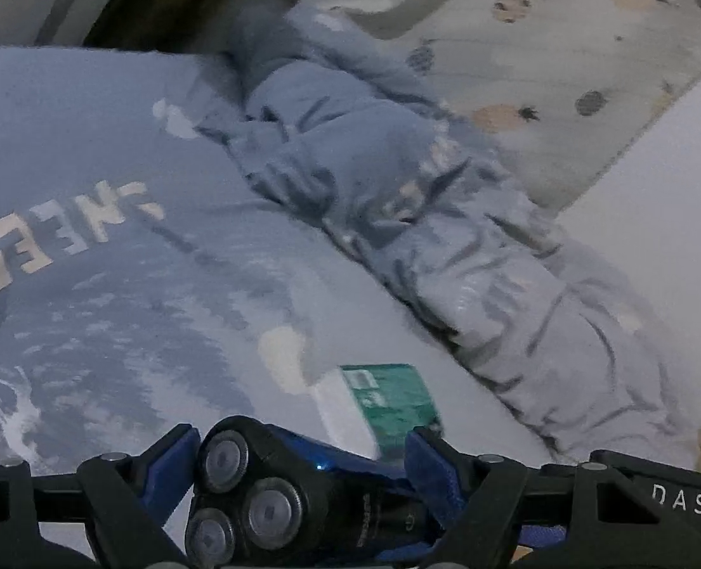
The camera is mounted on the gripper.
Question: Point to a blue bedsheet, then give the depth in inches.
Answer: (x=42, y=284), 11.5 inches

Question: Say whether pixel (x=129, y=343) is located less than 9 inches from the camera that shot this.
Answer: No.

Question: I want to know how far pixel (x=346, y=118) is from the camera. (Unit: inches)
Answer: 27.8 inches.

